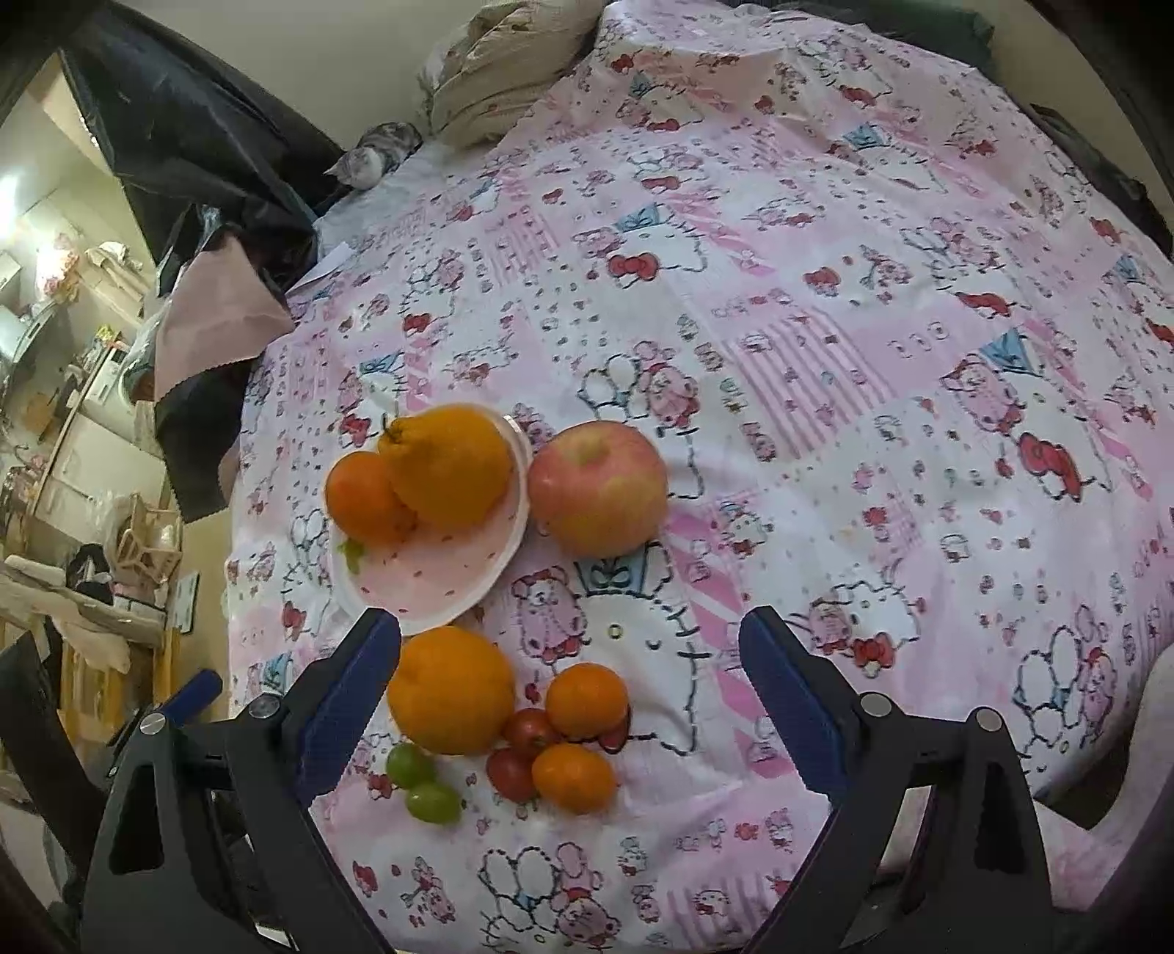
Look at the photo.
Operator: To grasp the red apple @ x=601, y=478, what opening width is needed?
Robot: 7.9 centimeters
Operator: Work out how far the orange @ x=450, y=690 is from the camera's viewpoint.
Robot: 22.3 centimeters
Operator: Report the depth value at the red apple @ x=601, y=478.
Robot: 24.1 centimeters
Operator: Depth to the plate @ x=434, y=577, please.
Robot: 33.1 centimeters
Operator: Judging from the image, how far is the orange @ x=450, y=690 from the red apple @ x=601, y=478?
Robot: 14.3 centimeters
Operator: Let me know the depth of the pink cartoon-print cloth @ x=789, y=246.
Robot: 31.3 centimeters
